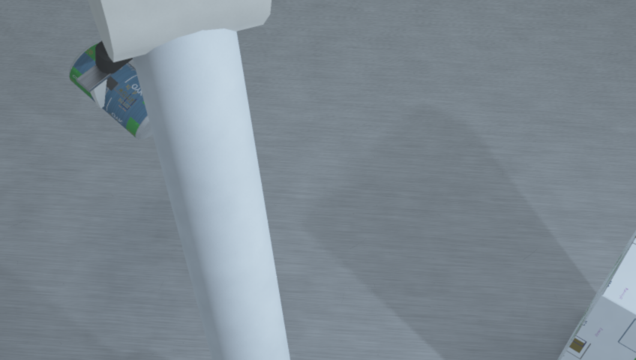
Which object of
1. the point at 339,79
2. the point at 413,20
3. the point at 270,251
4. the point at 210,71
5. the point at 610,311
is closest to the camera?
the point at 210,71

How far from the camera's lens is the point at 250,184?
40.9cm

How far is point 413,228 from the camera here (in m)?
0.927

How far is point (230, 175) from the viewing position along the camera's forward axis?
39.4 centimetres

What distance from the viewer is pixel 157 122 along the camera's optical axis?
0.377m

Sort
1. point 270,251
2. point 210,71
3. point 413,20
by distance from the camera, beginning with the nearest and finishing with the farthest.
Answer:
point 210,71 < point 270,251 < point 413,20

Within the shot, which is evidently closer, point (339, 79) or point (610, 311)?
point (610, 311)

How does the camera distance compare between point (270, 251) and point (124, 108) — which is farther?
point (124, 108)

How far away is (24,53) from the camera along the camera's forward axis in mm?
1166

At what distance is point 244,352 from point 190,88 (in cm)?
21.0

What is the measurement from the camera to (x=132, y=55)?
0.344 m

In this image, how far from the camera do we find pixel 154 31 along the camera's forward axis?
1.080 feet

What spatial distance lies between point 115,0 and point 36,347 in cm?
60.9

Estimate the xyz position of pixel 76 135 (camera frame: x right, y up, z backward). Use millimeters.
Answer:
(-376, 69, -1033)

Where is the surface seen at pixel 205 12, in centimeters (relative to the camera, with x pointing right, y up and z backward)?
(-5.6, 8.4, -33.3)

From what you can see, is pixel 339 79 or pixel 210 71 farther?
pixel 339 79

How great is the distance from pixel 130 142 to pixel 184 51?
0.716 meters

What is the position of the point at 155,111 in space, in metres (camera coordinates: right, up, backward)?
(-0.091, 0.038, -0.372)

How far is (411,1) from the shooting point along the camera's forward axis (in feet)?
4.292

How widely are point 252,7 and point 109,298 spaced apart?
1.951ft

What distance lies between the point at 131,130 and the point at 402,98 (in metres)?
0.474

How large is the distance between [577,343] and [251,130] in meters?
0.375

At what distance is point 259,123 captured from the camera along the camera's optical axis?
3.486ft
